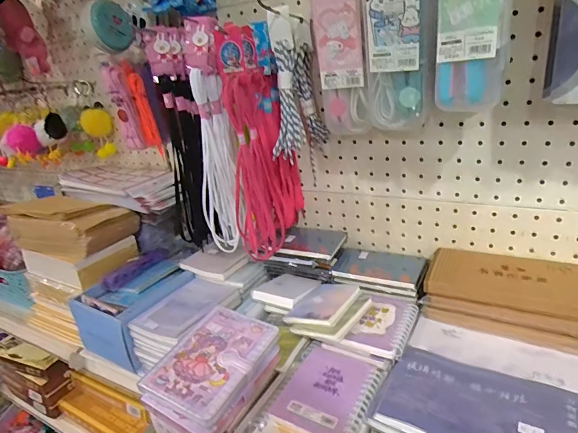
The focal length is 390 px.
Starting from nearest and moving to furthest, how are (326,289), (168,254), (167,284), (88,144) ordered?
(326,289) < (167,284) < (168,254) < (88,144)

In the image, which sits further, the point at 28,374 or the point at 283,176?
the point at 28,374

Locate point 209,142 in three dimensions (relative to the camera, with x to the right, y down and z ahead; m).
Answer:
(-0.119, -0.110, 0.589)

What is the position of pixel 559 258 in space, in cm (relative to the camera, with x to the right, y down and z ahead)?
(35.7, 5.6, 52.0)

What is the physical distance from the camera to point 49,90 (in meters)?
0.88

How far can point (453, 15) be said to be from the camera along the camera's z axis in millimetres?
371

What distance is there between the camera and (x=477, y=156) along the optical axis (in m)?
0.53

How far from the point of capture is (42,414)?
0.79m

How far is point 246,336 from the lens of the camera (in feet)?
1.59

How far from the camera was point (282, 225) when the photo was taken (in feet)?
2.04

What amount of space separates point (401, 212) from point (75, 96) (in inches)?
28.37

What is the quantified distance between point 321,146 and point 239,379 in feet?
1.20

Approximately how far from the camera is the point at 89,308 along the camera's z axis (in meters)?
0.61

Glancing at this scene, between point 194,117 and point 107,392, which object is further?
point 107,392

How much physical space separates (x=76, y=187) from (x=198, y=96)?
401 mm

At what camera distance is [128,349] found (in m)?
0.59

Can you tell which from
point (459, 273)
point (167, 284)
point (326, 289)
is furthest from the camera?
point (167, 284)

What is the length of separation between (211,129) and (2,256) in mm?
517

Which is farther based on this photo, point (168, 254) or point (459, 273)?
point (168, 254)

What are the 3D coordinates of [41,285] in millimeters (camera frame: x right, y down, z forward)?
(-451, 126, 713)

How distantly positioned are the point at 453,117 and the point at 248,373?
41.3 centimetres

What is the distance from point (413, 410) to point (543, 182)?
326mm

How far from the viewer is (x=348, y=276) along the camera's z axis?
61.0 centimetres
